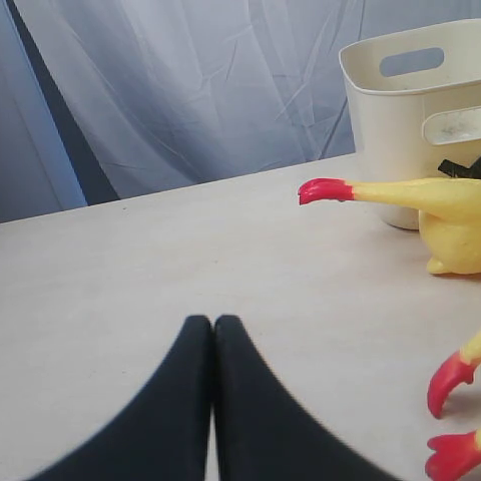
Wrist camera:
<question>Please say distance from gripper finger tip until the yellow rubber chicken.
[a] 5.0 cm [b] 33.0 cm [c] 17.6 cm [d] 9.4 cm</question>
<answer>[b]</answer>
